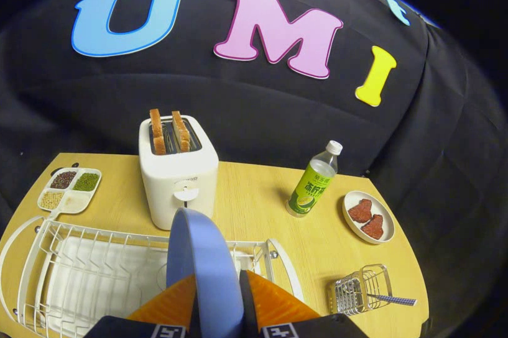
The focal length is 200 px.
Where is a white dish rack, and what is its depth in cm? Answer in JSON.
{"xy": [92, 277], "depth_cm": 26.0}
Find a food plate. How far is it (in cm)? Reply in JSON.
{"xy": [354, 196], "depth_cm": 54.3}
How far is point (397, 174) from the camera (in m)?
0.75
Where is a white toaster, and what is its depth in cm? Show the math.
Pixel: (180, 173)
Opposite edges: (141, 176), (217, 166)
Size in pixels = √((217 - 141)² + (176 - 166)²) = 77 px
True size ≈ 11.4 cm
Distance = focal length × true size / size in pixels = 200 × 11.4 / 77 = 29.6 cm
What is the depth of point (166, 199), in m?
0.31
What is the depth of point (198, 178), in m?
0.30
